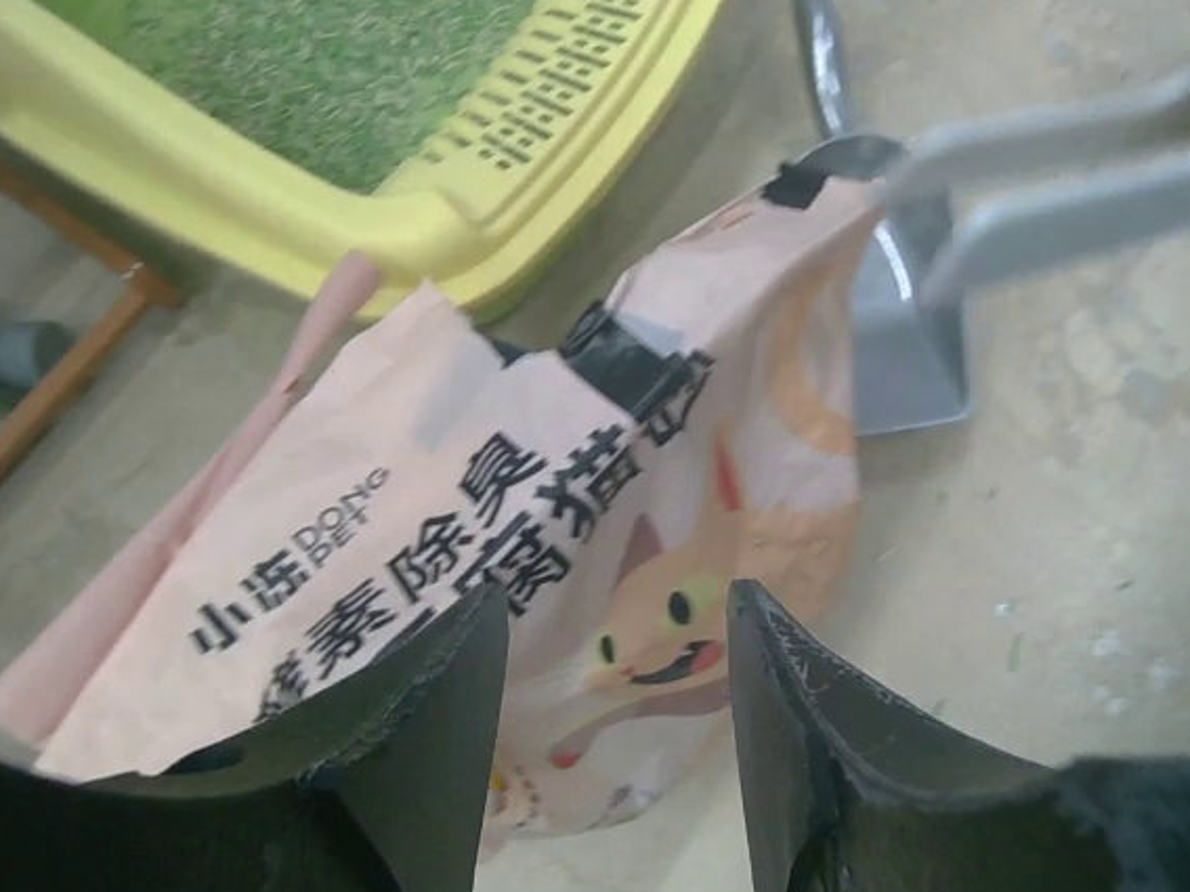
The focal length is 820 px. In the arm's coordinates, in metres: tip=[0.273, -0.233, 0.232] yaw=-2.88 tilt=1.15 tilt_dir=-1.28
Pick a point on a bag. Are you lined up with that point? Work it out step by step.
Bag: at (662, 458)
Going straight down, the gripper lands at: (655, 649)
Error right in the image ≈ 0.004 m
Error up in the image ≈ 0.047 m
Image right, in the arm's axes = (cos(yaw), sin(yaw)) = (cos(-2.88), sin(-2.88)) = (-0.966, -0.259)
Image up, in the arm's axes = (-sin(yaw), cos(yaw)) = (0.259, -0.966)
Move = error right * image right + error up * image up = 0.004 * (-0.966, -0.259) + 0.047 * (0.259, -0.966) = (0.008, -0.046) m
Target = tip + move = (0.273, -0.233) + (0.008, -0.046) = (0.281, -0.279) m
Length of the move = sqrt(0.008^2 + (-0.046)^2) = 0.047 m
Lined up (within 0.02 m)? 0.047 >= 0.02, so no
